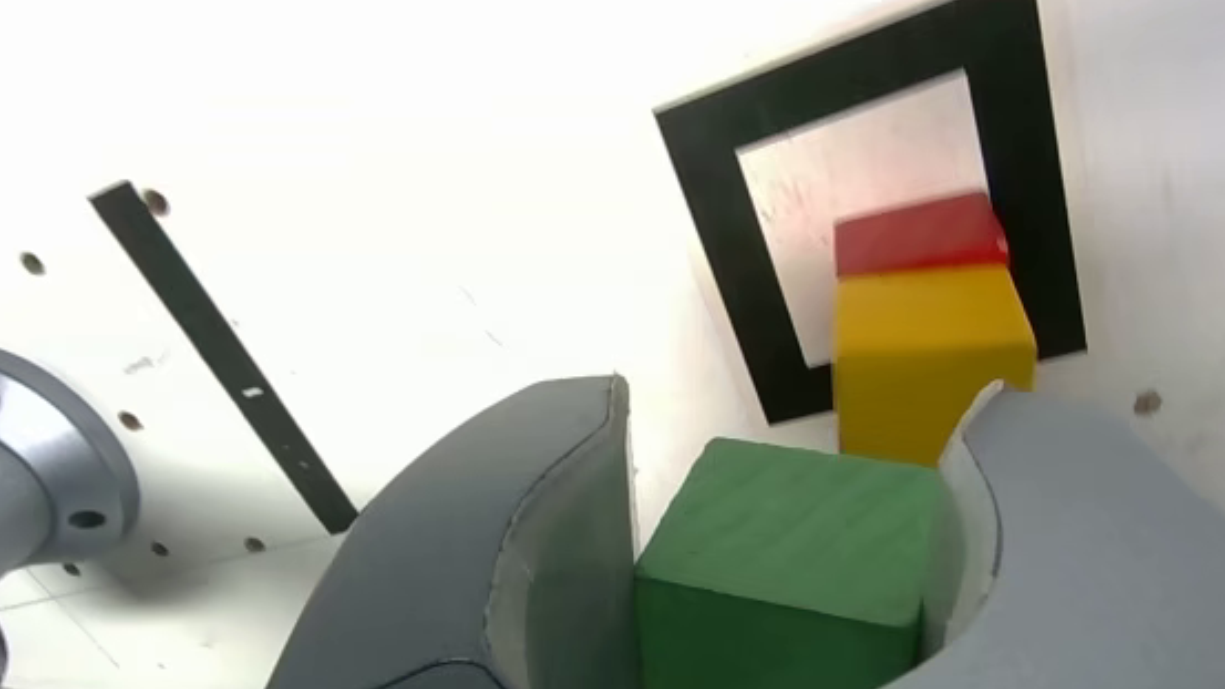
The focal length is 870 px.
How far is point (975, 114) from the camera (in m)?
0.223
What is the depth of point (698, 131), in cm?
23.9
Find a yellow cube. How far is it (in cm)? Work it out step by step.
Position in the image: (931, 335)
Opposite edges: (834, 365), (1033, 365)
Span in the image = 1033 - 834 = 199 px
Actual span ≈ 4.0 cm
Depth = focal length · actual span / span in the image = 870 · 4.0 / 199 = 17.5 cm
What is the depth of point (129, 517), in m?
0.366
